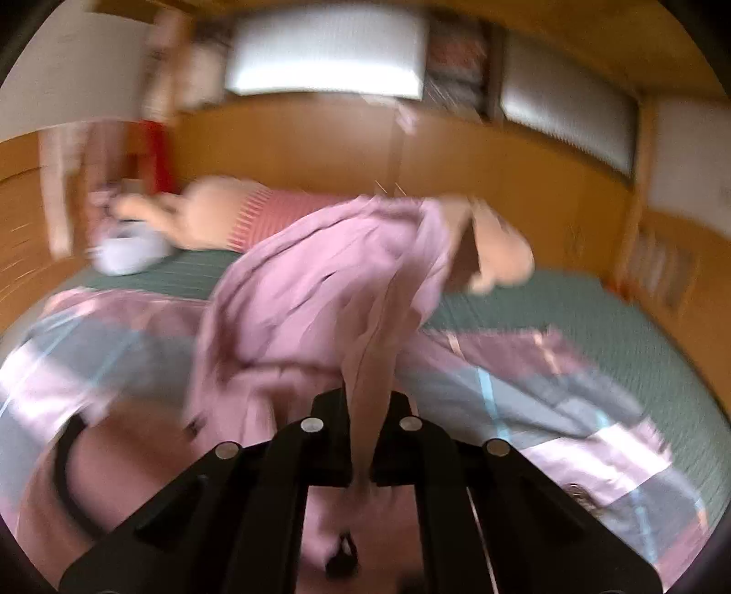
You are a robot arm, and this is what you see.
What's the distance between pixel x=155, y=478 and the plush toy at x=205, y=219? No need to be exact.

~70 centimetres

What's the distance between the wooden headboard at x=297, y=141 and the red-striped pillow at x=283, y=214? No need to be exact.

~33 centimetres

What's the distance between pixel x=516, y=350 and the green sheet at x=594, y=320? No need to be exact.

~42 centimetres

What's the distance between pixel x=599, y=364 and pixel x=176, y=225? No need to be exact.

~115 centimetres

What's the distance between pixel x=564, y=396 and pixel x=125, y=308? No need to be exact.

~86 centimetres

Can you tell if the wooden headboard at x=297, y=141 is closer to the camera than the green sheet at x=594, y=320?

No

